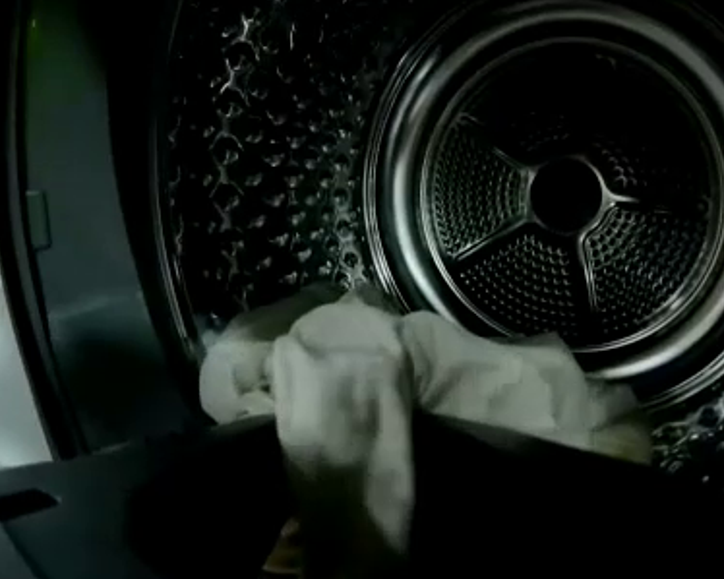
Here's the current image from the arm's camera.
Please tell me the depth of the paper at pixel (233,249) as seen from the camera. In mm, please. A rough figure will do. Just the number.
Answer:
Not in this picture
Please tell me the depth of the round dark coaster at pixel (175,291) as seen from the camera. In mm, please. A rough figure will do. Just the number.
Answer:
Not in the image
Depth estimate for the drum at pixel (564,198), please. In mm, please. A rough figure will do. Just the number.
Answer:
322
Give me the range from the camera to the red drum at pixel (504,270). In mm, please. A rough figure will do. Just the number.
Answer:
Not in frame
